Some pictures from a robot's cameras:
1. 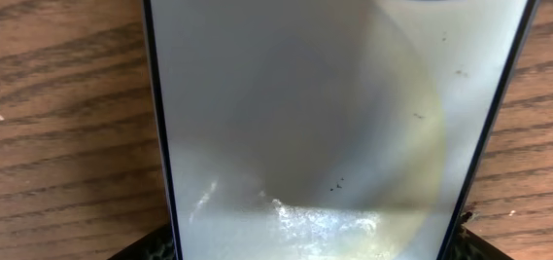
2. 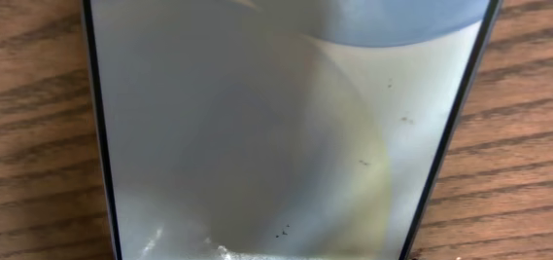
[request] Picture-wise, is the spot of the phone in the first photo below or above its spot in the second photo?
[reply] Above.
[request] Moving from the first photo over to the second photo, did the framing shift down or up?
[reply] Up.
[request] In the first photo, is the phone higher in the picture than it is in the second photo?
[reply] Yes.
